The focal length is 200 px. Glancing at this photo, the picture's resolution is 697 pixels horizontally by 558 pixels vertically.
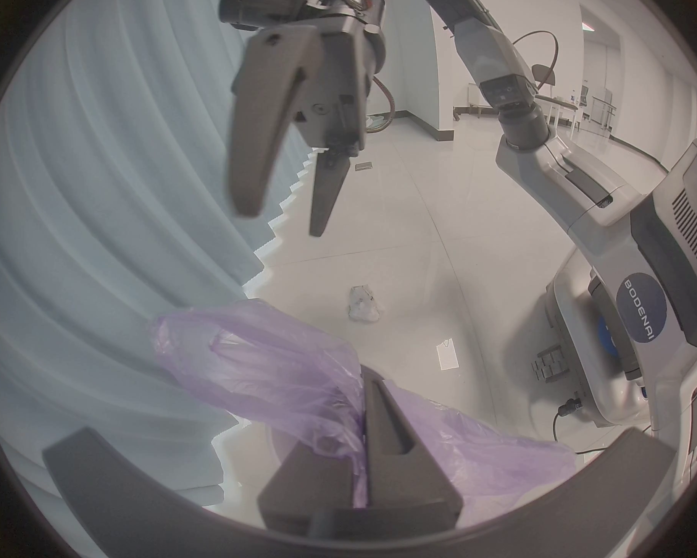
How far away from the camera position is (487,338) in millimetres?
470

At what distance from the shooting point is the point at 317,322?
634 mm

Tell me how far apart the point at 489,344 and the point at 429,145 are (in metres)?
1.530

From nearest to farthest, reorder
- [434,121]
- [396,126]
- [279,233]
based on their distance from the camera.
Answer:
[279,233], [434,121], [396,126]

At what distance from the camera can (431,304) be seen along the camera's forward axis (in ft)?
1.886

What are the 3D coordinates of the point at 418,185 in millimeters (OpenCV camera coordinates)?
(380, -505, 968)

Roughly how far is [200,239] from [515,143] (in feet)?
2.808

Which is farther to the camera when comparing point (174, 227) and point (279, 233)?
point (279, 233)

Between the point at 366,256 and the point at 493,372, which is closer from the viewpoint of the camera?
the point at 493,372

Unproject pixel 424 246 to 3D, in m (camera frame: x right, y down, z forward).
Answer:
(0.288, -0.121, 0.714)

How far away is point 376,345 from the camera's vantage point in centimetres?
54.4

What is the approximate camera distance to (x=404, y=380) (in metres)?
0.470

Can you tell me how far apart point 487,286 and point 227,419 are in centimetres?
88.7

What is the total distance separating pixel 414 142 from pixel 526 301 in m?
1.509

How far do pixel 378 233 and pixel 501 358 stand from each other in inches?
24.86

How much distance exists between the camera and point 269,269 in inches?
33.16

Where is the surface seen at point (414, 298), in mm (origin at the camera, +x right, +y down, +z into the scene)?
(208, 61, 603)

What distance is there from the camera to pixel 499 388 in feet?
1.267

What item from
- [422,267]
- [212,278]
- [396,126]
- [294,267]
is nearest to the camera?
[212,278]

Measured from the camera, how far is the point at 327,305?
2.177 ft

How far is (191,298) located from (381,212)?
0.831 meters

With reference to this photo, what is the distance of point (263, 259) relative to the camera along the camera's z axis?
0.888 meters
